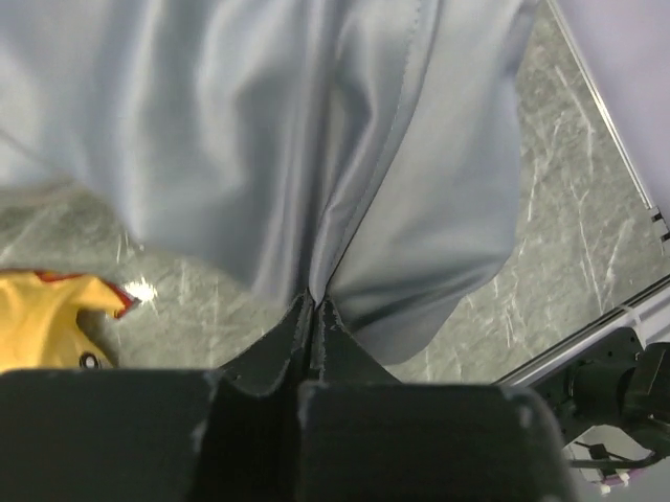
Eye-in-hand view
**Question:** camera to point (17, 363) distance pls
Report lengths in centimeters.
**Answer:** 24.3 cm.

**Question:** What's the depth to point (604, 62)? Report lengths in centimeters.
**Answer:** 57.8 cm.

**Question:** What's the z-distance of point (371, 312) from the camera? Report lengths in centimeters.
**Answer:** 15.0 cm.

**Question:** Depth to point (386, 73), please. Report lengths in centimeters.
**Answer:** 13.2 cm.

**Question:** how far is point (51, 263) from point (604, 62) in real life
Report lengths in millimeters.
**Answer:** 721 mm.

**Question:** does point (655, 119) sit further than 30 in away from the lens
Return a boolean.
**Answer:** False

